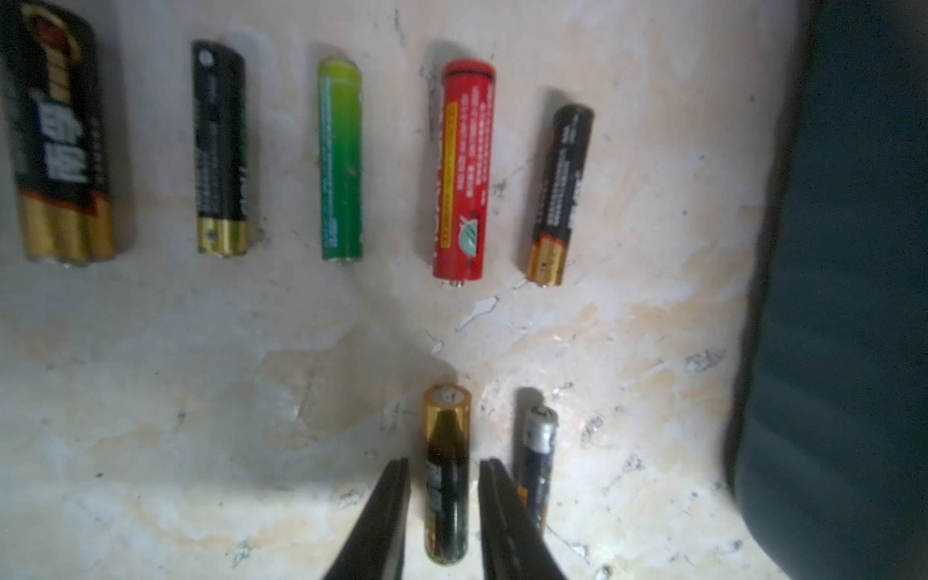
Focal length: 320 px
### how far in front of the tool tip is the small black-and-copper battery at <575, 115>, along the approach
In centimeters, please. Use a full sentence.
Counting only the direction the gripper points, the small black-and-copper battery at <575, 115> is ahead of the jaw tips by 2.8 cm.

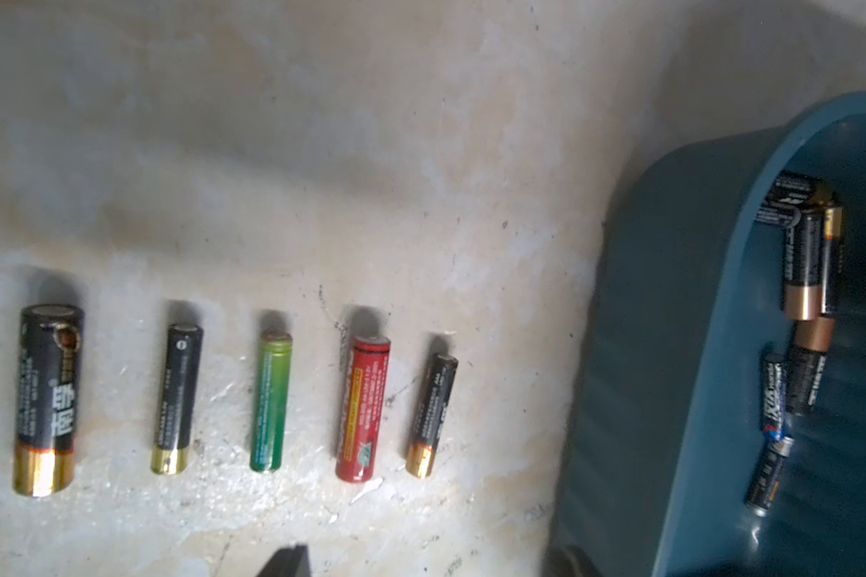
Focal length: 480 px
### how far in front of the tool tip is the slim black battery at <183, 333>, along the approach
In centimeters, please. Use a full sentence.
Counting only the direction the gripper points, the slim black battery at <183, 333> is ahead of the jaw tips by 5.8 cm.

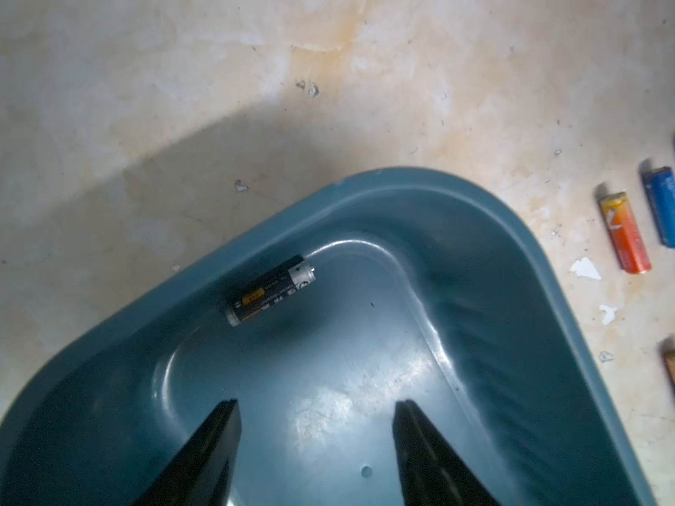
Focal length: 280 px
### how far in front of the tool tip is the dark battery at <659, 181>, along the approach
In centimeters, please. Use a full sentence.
Counting only the direction the gripper points, the dark battery at <659, 181> is ahead of the jaw tips by 9.4 cm.

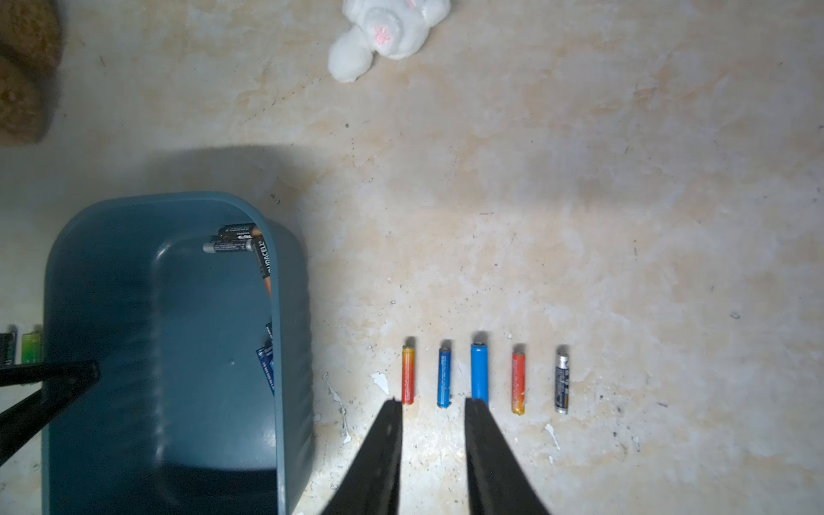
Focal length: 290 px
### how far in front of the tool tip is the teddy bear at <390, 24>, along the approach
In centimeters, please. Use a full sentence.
Counting only the direction the gripper points, the teddy bear at <390, 24> is ahead of the jaw tips by 21.4 cm.

